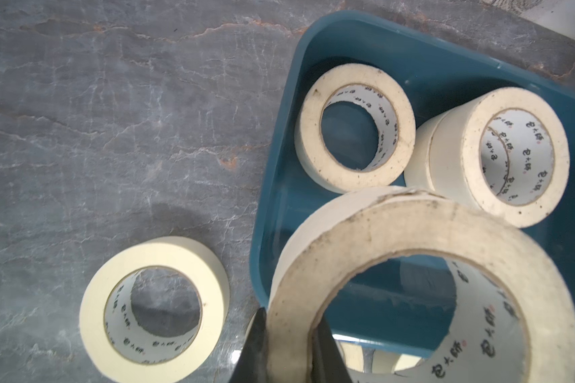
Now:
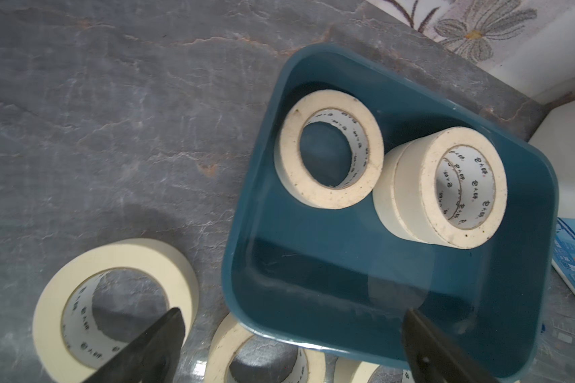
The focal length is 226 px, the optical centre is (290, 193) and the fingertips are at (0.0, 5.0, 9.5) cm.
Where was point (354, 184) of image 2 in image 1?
[384, 165]
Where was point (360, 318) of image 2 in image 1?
[398, 308]
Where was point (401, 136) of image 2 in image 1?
[435, 107]
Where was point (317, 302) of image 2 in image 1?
[350, 292]
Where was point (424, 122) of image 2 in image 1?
[461, 87]
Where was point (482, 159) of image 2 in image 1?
[536, 123]
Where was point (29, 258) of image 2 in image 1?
[71, 260]
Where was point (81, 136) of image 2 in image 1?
[106, 141]
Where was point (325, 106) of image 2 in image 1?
[346, 82]
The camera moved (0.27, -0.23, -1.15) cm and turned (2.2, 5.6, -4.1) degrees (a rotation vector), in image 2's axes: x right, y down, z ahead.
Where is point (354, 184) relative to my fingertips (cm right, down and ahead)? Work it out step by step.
In image 1: (384, 165)
Lens distortion: small
With the camera's turn undone = (384, 165) rotated by (-2.2, -5.6, 4.1) degrees = (360, 180)
Disparity in x = 360 - 354 = 6 px, too small to triangulate
Depth: about 23.6 cm
Right of the camera = (x - centre x) * depth / focal length = (354 - 290) * 23.6 / 226 = 6.7 cm
Down from the camera = (y - centre y) * depth / focal length = (184 - 193) * 23.6 / 226 = -0.9 cm
Offset = (right, down, depth) - fingertips = (6.7, -0.9, 23.6) - (0.0, 5.0, 9.5) = (6.7, -5.9, 14.1) cm
Between the fingers? no
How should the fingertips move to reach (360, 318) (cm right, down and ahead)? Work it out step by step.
In image 1: (398, 308)
Lens distortion: small
With the camera's turn undone = (398, 308) rotated by (-2.2, -5.6, 4.1) degrees = (365, 321)
Disparity in x = 365 - 360 = 5 px, too small to triangulate
Depth: about 25.4 cm
Right of the camera: about 7.9 cm
Down from the camera: about 13.2 cm
Offset = (right, down, depth) - fingertips = (7.9, 13.2, 25.4) - (0.0, 5.0, 9.5) = (7.9, 8.2, 15.9) cm
Between the fingers? no
